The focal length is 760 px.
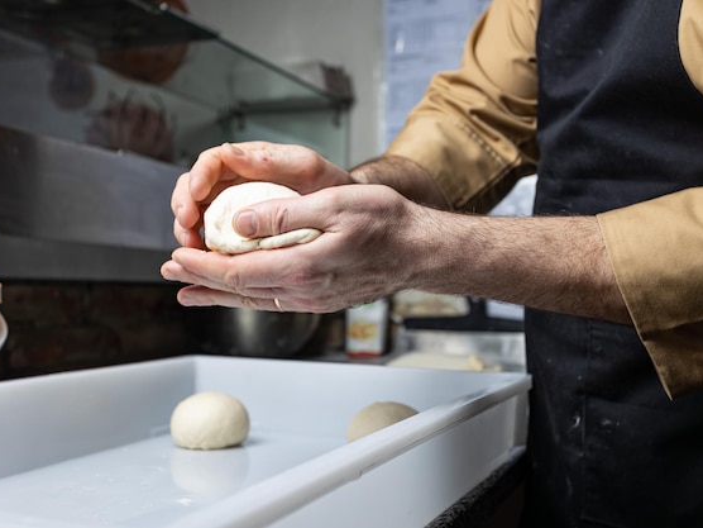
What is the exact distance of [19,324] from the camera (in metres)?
1.41

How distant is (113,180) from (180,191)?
0.57 m

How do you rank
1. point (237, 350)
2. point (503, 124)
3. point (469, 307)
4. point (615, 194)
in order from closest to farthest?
point (615, 194), point (503, 124), point (237, 350), point (469, 307)

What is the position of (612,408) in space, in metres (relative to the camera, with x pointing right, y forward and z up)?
(0.35, 1.00, -0.19)

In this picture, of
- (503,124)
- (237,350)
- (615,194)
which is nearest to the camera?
(615,194)

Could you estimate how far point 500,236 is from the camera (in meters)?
0.73

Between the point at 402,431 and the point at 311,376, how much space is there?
0.50 metres

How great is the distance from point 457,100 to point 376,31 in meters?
1.57

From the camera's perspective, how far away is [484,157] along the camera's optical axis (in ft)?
4.03

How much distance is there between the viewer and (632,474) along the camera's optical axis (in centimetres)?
98

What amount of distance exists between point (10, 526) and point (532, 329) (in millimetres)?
846

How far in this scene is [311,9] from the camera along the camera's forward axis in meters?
2.80

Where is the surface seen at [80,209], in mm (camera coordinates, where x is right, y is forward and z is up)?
(-471, 1323, 94)

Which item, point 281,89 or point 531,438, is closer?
point 531,438

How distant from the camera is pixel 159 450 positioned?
1.02m

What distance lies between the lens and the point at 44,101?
1.73 meters

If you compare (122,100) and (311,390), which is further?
(122,100)

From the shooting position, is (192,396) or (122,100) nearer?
(192,396)

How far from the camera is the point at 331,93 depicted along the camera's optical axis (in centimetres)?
261

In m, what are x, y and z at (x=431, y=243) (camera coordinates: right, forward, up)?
(0.07, 0.68, 0.02)

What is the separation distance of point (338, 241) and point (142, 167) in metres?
0.94

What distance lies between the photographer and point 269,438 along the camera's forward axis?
1.11 m

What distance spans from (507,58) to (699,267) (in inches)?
24.1
